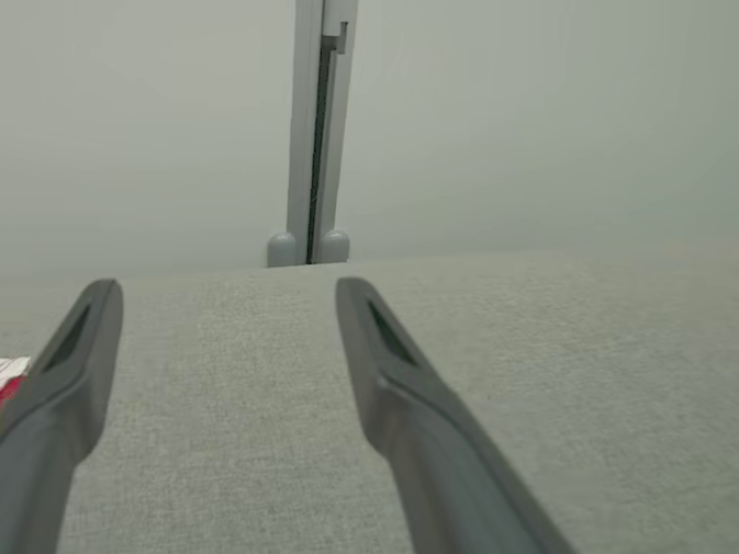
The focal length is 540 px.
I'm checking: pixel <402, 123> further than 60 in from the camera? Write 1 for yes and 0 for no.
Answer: 0
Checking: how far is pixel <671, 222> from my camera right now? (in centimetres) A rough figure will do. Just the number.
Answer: 94
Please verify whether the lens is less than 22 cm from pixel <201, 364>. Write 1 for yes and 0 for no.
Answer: 0
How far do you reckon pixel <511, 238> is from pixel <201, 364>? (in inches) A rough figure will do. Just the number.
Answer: 26
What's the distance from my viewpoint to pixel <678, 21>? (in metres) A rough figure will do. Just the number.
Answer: 0.76
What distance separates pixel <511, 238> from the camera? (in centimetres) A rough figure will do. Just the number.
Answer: 86
